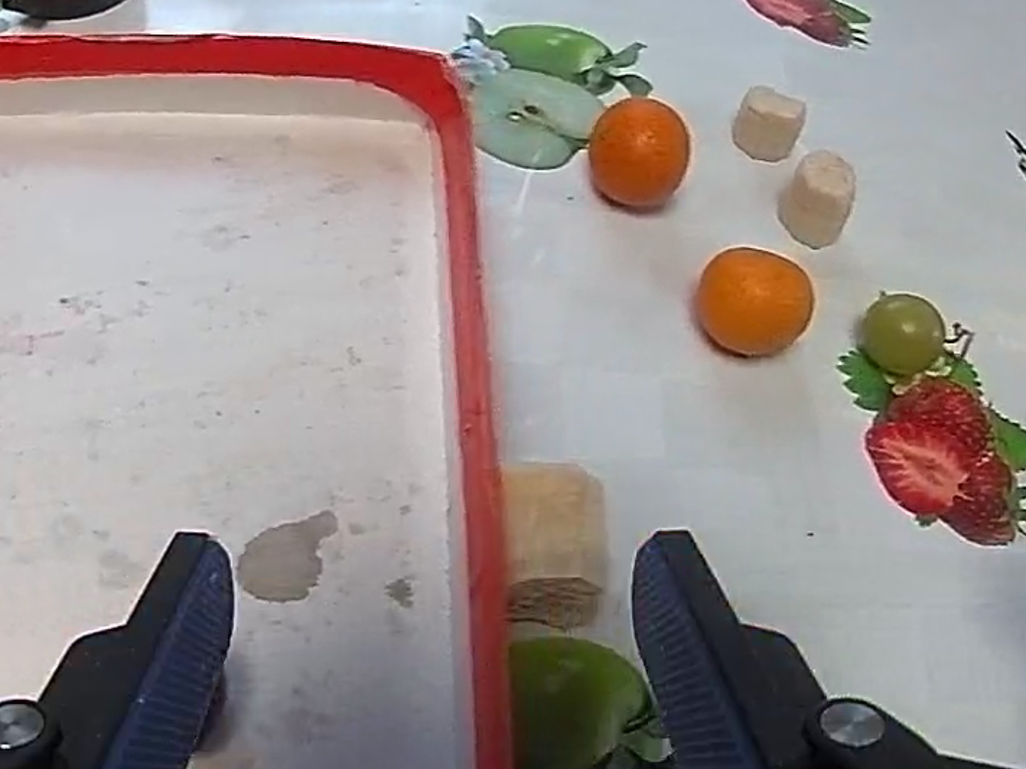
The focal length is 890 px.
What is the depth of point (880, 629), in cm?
20.8
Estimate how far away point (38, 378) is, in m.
0.229
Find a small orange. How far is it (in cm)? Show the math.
Position in the image: (751, 305)
Opposite edges: (741, 353), (766, 251)
Size in pixels = √((766 - 741)² + (353 - 251)²) = 105 px
Physical size ≈ 3.1 cm
Depth = focal length · physical size / size in pixels = 890 · 3.1 / 105 = 26.3 cm
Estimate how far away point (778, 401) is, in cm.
25.2
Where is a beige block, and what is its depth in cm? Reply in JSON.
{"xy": [816, 201], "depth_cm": 28.1}
